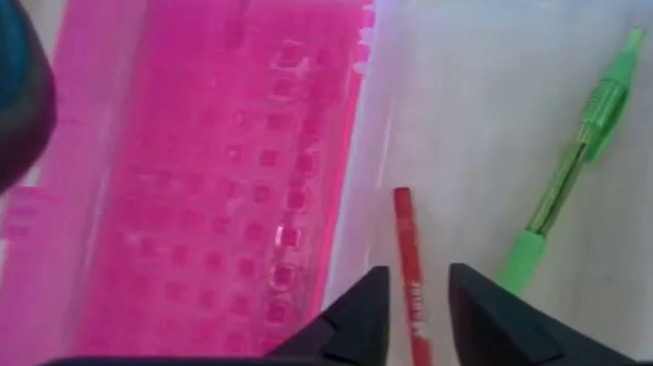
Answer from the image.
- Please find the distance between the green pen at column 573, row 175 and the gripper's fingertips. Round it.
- 9 cm
